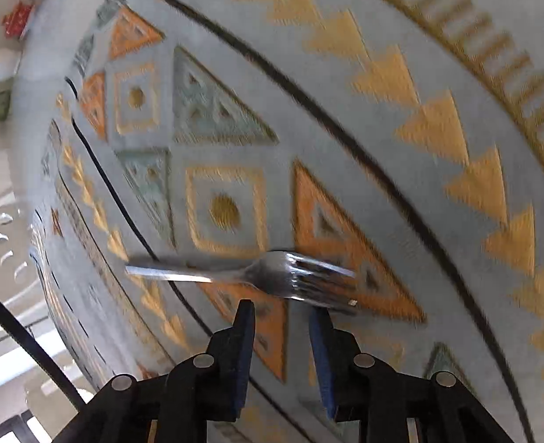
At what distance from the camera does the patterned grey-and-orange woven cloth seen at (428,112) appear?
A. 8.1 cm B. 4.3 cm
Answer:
A
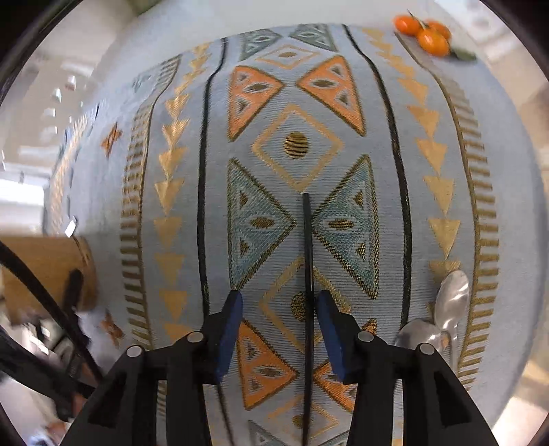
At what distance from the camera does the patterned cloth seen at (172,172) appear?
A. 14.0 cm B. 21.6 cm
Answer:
A
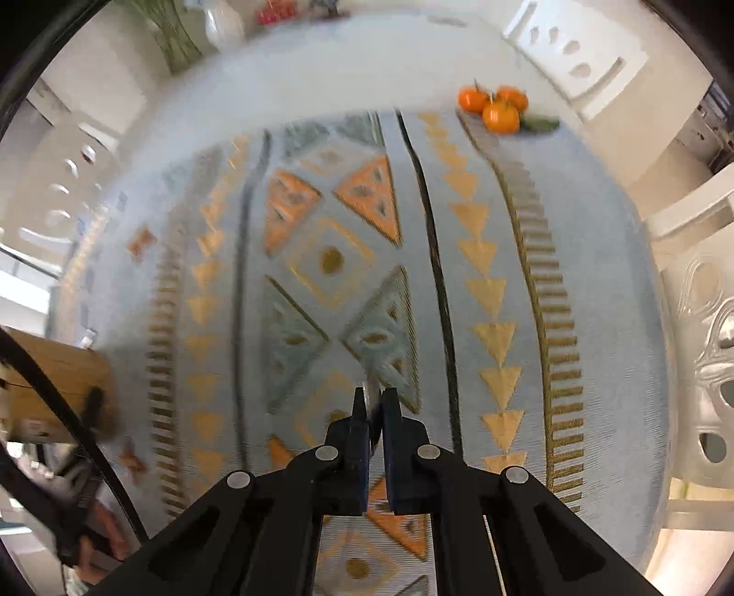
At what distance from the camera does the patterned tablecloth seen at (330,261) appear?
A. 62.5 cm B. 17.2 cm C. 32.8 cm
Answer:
B
